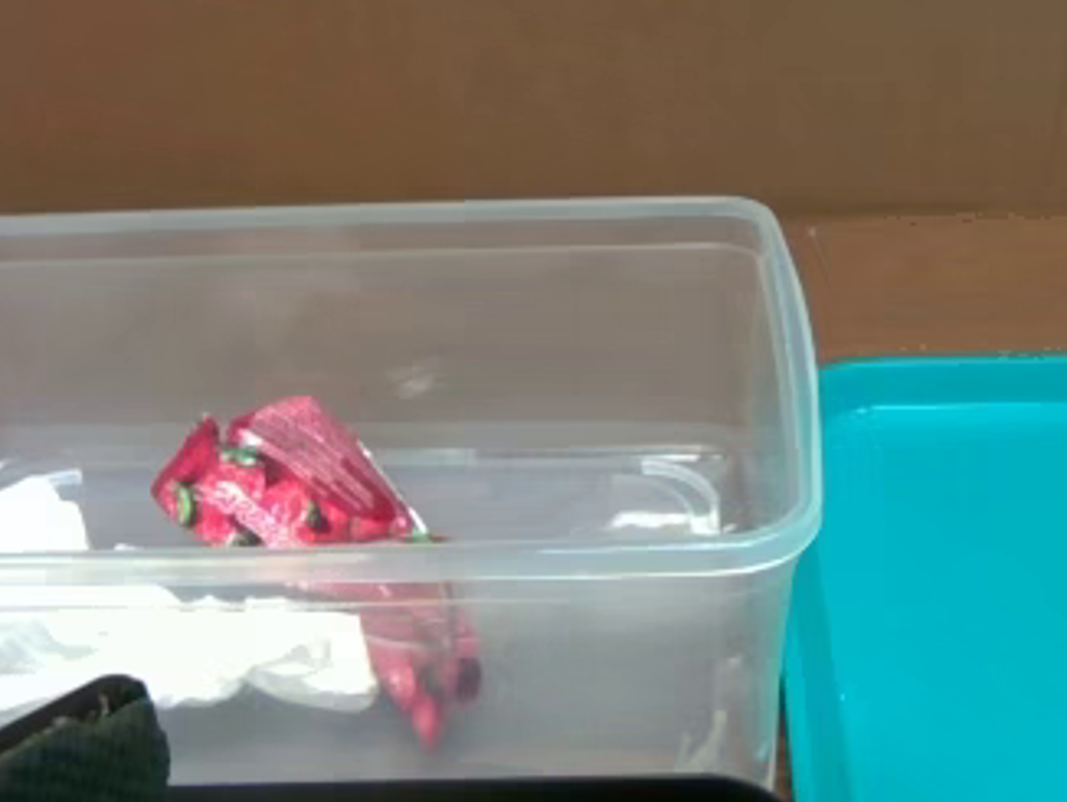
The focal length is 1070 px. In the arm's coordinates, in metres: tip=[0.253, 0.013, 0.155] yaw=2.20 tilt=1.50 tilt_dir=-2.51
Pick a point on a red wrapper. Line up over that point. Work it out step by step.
Red wrapper: at (276, 486)
Where the gripper would land: below the image
Gap right in the image: about -0.131 m
Gap up in the image: about 0.208 m
Image right, in the arm's axes = (cos(yaw), sin(yaw)) = (cos(2.20), sin(2.20)) = (-0.589, 0.808)
Image up, in the arm's axes = (-sin(yaw), cos(yaw)) = (-0.808, -0.589)
Move = gap right * image right + gap up * image up = -0.131 * (-0.589, 0.808) + 0.208 * (-0.808, -0.589) = (-0.091, -0.228) m
Goal = tip + move = (0.253, 0.013) + (-0.091, -0.228) = (0.162, -0.215) m
Length of the move = sqrt((-0.091)^2 + (-0.228)^2) = 0.245 m
Lined up before moving (within 0.02 m)? 0.245 >= 0.02, so no
